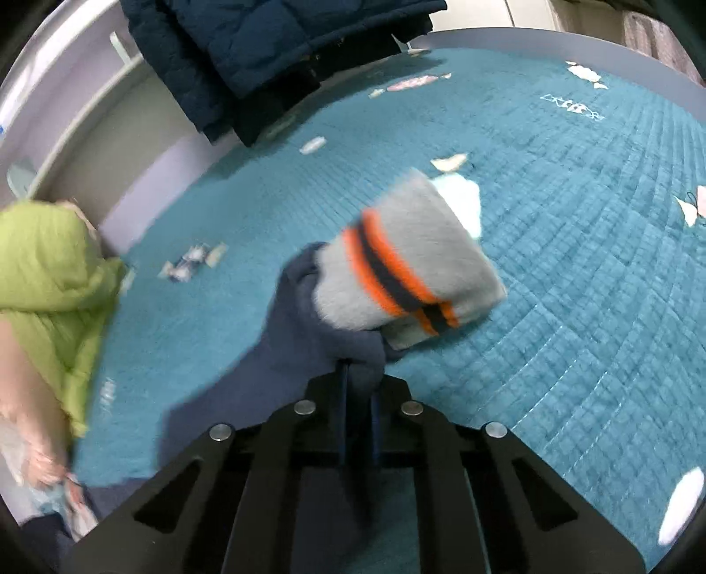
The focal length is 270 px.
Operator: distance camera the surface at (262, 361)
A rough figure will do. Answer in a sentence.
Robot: The surface at (262, 361) appears at a camera distance of 0.17m.
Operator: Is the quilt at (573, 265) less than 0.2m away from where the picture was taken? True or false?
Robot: true
